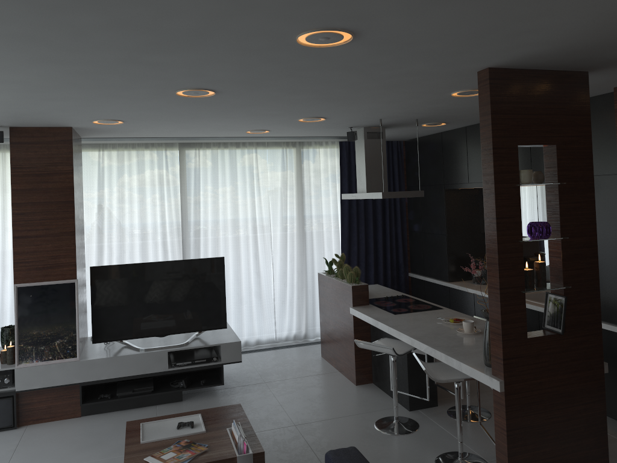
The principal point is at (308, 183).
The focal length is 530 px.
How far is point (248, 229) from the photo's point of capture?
666 cm

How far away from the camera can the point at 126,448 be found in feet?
10.8

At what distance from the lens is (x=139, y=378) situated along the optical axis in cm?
520

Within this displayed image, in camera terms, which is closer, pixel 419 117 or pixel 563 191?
pixel 563 191

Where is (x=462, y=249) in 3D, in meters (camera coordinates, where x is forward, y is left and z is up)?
(6.38, -1.85, -0.79)

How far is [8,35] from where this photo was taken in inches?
85.0

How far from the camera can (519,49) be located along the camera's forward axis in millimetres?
2707

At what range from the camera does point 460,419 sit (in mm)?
3585

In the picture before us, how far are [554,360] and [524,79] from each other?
1.66 meters

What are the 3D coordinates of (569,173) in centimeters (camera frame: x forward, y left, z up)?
(321, -158, 6)

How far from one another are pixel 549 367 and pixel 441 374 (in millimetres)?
698

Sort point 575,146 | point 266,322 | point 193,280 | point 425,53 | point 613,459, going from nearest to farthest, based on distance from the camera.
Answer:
point 425,53
point 575,146
point 613,459
point 193,280
point 266,322

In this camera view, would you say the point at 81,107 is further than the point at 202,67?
Yes

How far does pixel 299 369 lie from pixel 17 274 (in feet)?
9.61

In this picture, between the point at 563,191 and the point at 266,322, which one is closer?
the point at 563,191

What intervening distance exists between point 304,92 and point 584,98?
5.75 ft

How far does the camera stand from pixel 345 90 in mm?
3569

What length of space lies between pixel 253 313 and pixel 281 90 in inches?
154

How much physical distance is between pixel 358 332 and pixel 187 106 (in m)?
2.74

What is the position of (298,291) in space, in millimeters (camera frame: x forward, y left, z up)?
(6845, 128, -1382)

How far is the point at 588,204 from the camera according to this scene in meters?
3.25

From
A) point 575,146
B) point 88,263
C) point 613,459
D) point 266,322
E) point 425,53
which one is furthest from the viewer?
point 266,322

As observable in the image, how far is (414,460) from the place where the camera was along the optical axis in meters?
3.67
